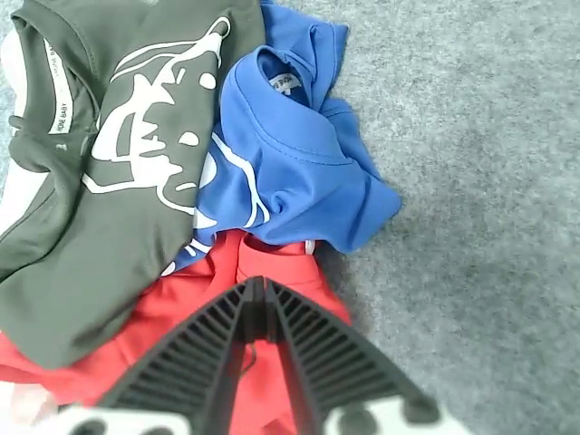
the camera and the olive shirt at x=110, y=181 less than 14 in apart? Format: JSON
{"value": true}
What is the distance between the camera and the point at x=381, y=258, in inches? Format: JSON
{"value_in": 9.5}
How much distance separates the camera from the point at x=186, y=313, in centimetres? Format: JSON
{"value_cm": 21.8}
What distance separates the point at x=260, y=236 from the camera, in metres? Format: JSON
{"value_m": 0.212}
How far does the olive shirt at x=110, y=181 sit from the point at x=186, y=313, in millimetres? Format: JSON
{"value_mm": 80}
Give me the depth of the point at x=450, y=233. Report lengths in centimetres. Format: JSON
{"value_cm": 23.6}
